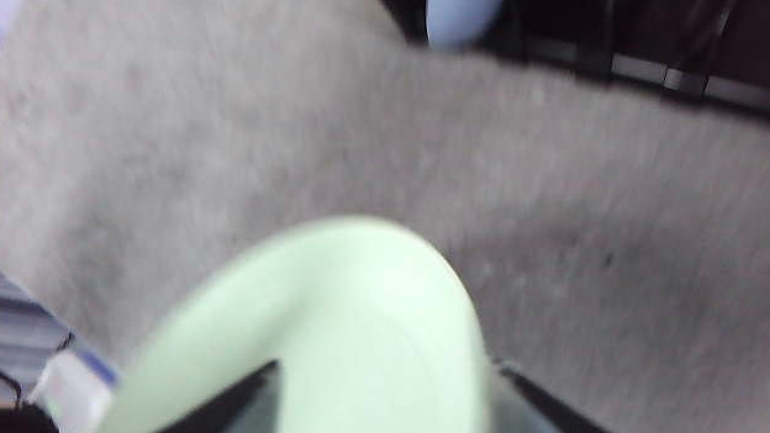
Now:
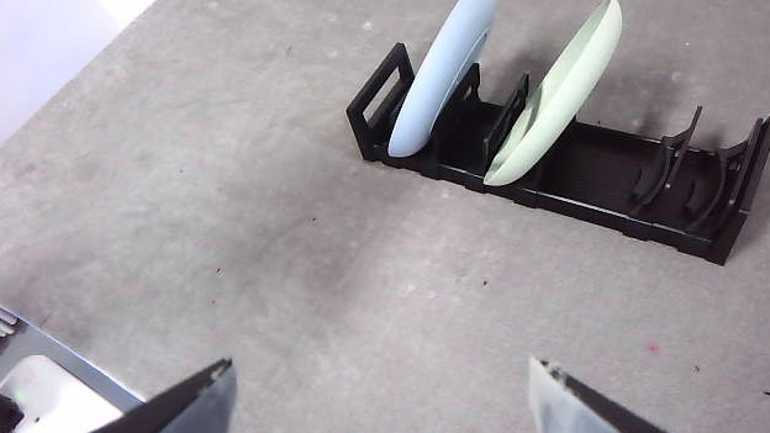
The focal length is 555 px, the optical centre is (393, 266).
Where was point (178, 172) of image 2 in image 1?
[171, 89]
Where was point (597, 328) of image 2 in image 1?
out of view
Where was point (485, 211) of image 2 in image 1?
[609, 124]
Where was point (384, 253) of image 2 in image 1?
[447, 210]
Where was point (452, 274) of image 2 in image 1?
[554, 245]
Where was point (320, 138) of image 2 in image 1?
[343, 12]
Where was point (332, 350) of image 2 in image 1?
hidden
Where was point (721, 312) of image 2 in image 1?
out of view
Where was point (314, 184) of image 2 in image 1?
[340, 95]
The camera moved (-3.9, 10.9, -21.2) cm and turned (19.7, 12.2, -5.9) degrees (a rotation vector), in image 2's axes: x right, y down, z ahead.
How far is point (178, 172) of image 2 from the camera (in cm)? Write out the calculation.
Same point in image 1: (171, 89)
Lens distortion: small
Without the rotation = (171, 89) rotated by (-19.7, -12.2, 5.9) degrees = (48, 249)
Parallax in x = 48 − 178 = -130 px
Pixels from centre = 48 − 393 = -345 px
Depth = (focal length × move right − pixels from centre × move ahead) ÷ parallax = (555 × (-3.9) − (-345) × (-21.2)) ÷ (-130) = (-2164.5 − 7314) ÷ (-130) = -9478.5 ÷ (-130) = 72.9 cm
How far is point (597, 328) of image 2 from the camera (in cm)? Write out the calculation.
Same point in image 1: out of view, so can't triangulate
Depth ≈ 50.3 cm
